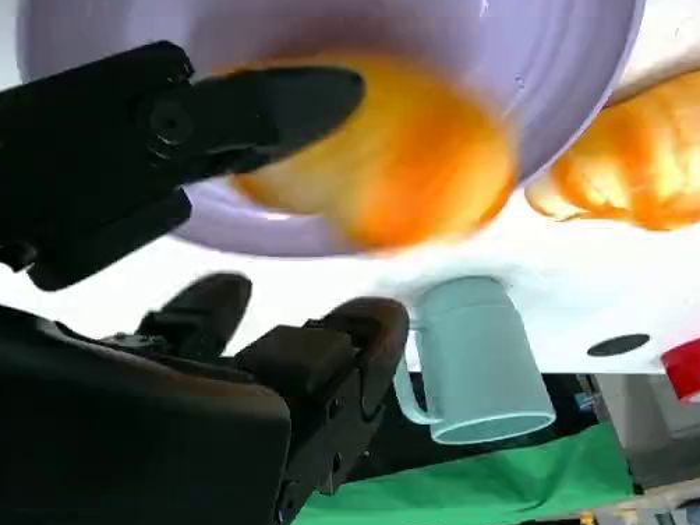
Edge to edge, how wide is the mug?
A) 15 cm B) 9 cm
B)

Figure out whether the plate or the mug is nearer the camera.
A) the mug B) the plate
B)

